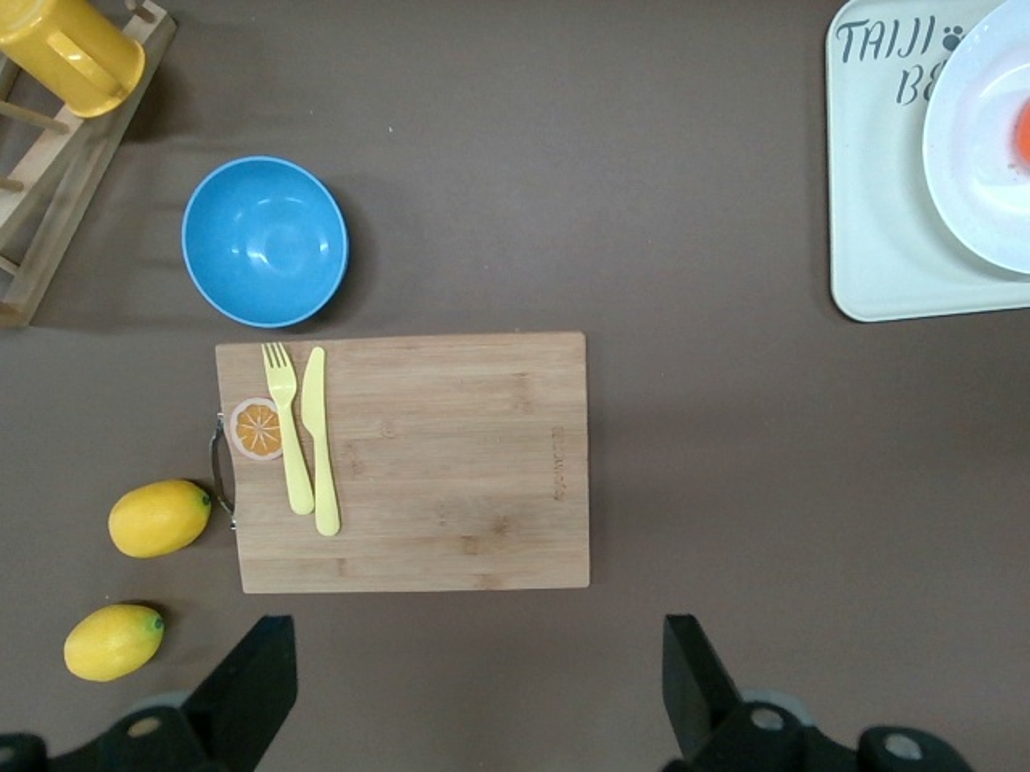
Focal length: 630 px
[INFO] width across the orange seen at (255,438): 0.046 m
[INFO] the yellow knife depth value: 0.553 m
